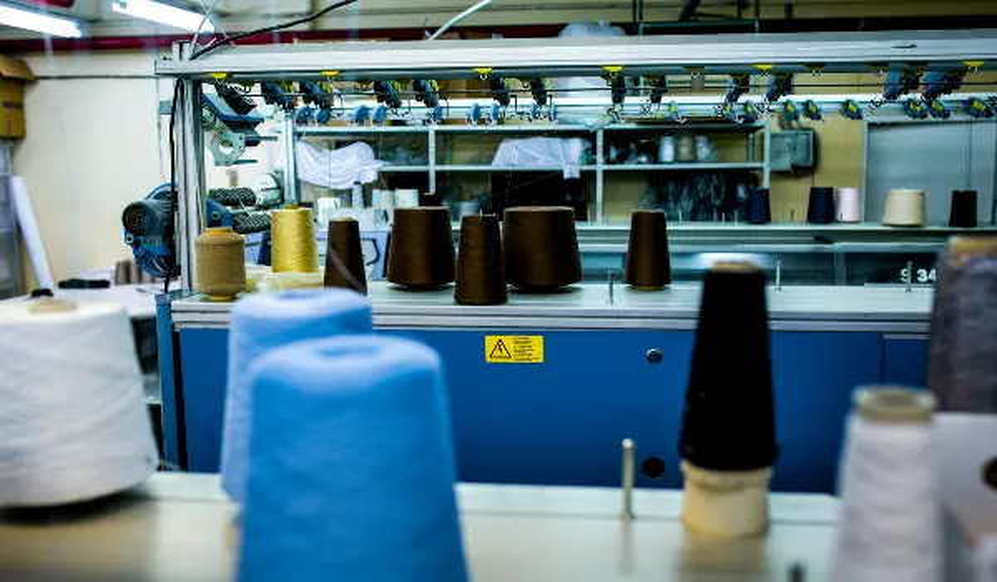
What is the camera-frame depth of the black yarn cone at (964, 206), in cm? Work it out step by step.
Opposite edges: (962, 189), (962, 227)
Physical size across the line of sight: about 22.1 cm
Size in the image = 227 - 189 = 38 px
Focal length: about 900 px
Distance = focal length * physical size / size in the image = 900 * 22.1 / 38 = 523.4 cm
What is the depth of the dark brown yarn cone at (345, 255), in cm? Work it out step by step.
Opposite edges: (346, 217), (346, 288)
Physical size across the line of sight: about 16.4 cm
Size in the image = 288 - 217 = 71 px
Distance = focal length * physical size / size in the image = 900 * 16.4 / 71 = 207.9 cm
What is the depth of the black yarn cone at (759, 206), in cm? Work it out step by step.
Opposite edges: (758, 187), (758, 224)
Physical size across the line of sight: about 22.1 cm
Size in the image = 224 - 187 = 37 px
Distance = focal length * physical size / size in the image = 900 * 22.1 / 37 = 537.6 cm
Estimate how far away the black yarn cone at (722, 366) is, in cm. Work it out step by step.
Opposite edges: (728, 262), (727, 471)
Physical size across the line of sight: about 19.1 cm
Size in the image = sqrt((728 - 727)^2 + (471 - 262)^2) = 209 px
Distance = focal length * physical size / size in the image = 900 * 19.1 / 209 = 82.2 cm
